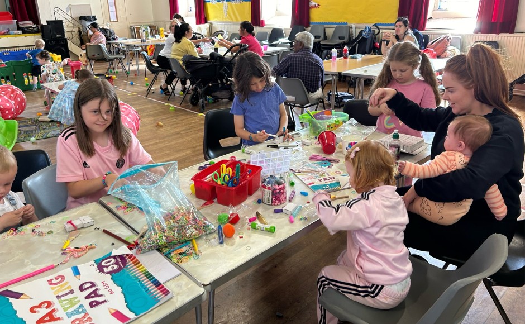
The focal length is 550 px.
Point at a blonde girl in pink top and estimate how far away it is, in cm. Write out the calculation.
Location: (95, 145)
Endpoints: (86, 202), (105, 80)
Apparent size = sqrt((105 - 86)**2 + (202 - 80)**2) = 123 px
Physical size ~ 51.7 cm
Distance from the camera = focal length * physical size / apparent size = 550 * 51.7 / 123 = 231.2 cm
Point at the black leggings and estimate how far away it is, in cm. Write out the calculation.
Location: (456, 232)
Endpoints: (405, 236), (514, 227)
Apparent size = sqrt((514 - 405)**2 + (236 - 227)**2) = 109 px
Physical size ~ 43.2 cm
Distance from the camera = focal length * physical size / apparent size = 550 * 43.2 / 109 = 218.0 cm
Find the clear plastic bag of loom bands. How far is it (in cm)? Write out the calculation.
Location: (161, 205)
Endpoints: (129, 168), (190, 238)
Apparent size = sqrt((190 - 129)**2 + (238 - 168)**2) = 93 px
Physical size ~ 32.4 cm
Distance from the camera = focal length * physical size / apparent size = 550 * 32.4 / 93 = 191.6 cm
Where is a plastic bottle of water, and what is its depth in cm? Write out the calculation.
Location: (395, 145)
Endpoints: (395, 129), (396, 161)
Apparent size = sqrt((396 - 395)**2 + (161 - 129)**2) = 32 px
Physical size ~ 14.6 cm
Distance from the camera = focal length * physical size / apparent size = 550 * 14.6 / 32 = 250.9 cm
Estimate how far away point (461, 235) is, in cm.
214.3
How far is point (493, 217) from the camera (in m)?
2.118
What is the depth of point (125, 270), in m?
1.734
